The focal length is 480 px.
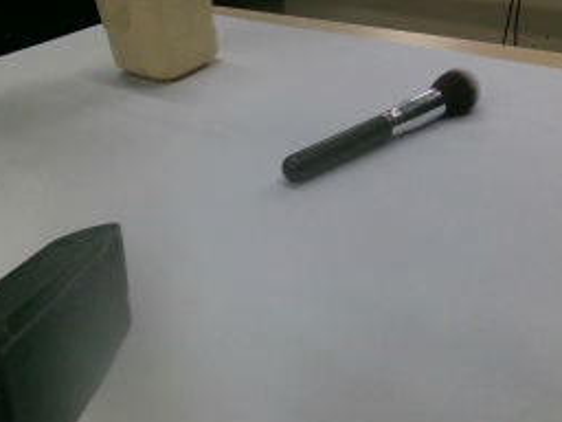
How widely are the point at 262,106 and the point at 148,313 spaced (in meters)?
0.213

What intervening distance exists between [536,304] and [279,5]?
1.434m

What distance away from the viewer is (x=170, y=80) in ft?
1.458

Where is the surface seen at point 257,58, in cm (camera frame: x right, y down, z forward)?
(-2.2, -15.1, 47.3)

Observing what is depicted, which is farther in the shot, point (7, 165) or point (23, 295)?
point (7, 165)

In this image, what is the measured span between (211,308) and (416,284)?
94 mm

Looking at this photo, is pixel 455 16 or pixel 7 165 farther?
pixel 455 16

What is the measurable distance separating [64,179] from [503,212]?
27.2 cm

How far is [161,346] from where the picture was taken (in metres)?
0.204

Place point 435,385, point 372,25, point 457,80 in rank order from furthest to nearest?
1. point 372,25
2. point 457,80
3. point 435,385

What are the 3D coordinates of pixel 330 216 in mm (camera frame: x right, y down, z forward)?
(28, 3, 261)

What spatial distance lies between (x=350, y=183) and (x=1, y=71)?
42.3 cm

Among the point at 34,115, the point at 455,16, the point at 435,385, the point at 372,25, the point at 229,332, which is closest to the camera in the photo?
the point at 435,385

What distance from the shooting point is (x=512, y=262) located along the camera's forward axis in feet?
0.721

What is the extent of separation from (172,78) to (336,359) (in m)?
0.332

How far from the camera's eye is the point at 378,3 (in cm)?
156.4

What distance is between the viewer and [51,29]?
93.6 cm

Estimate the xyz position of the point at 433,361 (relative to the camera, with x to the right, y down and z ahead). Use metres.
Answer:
(0.060, 0.059, 0.183)

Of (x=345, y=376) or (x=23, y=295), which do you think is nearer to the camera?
(x=23, y=295)

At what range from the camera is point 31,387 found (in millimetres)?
63

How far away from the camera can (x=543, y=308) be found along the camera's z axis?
19.6cm

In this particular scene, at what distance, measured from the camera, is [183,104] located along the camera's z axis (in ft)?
1.309

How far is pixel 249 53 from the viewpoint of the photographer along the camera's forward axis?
487 mm
